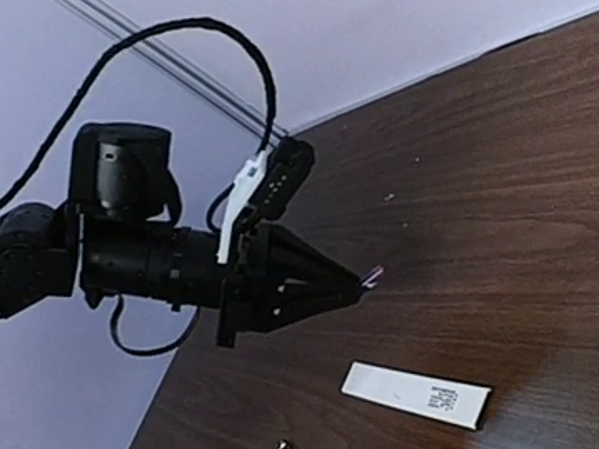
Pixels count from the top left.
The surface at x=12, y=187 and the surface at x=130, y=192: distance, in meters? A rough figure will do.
0.47 meters
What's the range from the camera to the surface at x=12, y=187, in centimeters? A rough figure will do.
74 centimeters
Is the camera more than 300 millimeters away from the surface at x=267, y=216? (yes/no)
yes
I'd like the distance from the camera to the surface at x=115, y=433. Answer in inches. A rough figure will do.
32 inches
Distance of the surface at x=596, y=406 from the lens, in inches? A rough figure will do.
11 inches
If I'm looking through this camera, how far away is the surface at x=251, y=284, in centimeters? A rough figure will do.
39 centimeters
